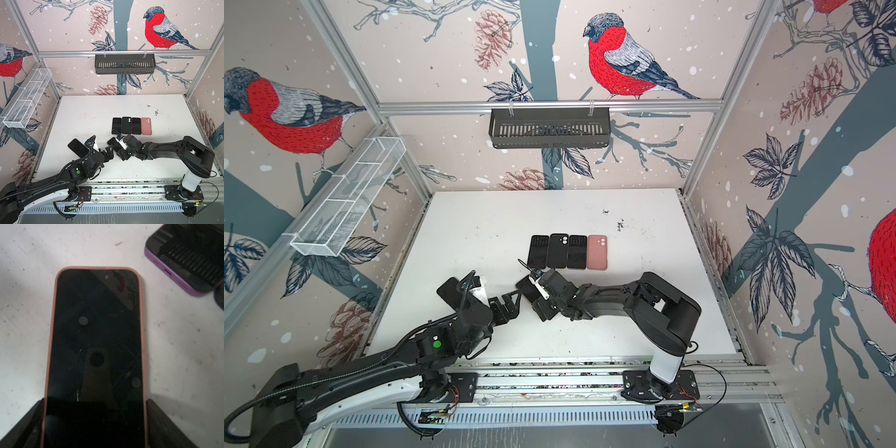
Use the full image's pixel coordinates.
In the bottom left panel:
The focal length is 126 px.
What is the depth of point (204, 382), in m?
0.097
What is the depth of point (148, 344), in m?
0.107
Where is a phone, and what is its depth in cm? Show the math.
Location: (95, 332)
Opposite edges: (47, 357), (146, 357)
Size in the image = 146 - 47 = 99 px
True size ≈ 7.5 cm
Depth = focal length * true size / size in the image = 126 * 7.5 / 99 = 9.5 cm
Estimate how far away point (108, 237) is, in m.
0.131
